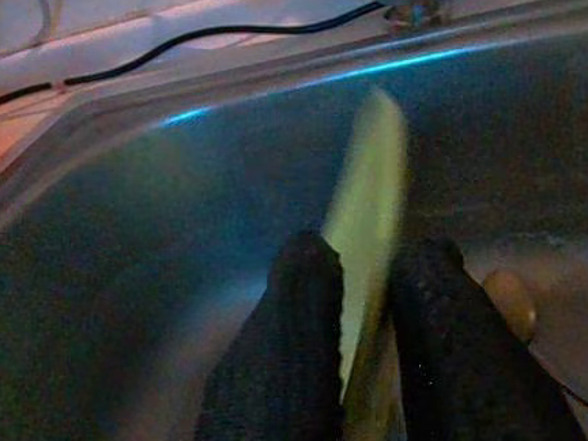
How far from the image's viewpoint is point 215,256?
370 mm

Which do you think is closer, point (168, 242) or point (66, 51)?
point (168, 242)

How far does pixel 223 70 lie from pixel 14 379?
0.720 feet

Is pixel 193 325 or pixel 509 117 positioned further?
pixel 193 325

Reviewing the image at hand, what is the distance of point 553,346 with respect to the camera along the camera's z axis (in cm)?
32.2

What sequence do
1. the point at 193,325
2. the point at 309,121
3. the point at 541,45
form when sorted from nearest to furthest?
1. the point at 541,45
2. the point at 309,121
3. the point at 193,325

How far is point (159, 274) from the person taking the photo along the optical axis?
363mm

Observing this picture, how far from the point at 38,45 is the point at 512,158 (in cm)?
35.4

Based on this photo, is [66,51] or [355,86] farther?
[66,51]

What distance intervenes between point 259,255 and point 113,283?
0.094m

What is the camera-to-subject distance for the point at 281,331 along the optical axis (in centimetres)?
6.9

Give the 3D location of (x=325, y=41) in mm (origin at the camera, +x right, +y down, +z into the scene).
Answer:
(21, -118, 357)

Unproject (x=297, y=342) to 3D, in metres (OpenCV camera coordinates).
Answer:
(0.000, 0.015, 0.068)

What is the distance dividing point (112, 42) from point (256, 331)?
1.277ft

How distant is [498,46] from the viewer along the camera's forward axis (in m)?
0.276

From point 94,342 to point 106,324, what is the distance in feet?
0.042

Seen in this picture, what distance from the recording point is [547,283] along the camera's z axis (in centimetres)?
33.5

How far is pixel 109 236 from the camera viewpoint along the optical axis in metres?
0.340

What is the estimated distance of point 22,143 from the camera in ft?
1.229

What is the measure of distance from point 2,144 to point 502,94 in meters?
0.327

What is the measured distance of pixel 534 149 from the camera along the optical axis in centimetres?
29.4

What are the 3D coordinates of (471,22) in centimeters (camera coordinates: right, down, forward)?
(10.0, -11.2, 29.7)

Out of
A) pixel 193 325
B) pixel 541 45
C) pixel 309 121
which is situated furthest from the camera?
pixel 193 325
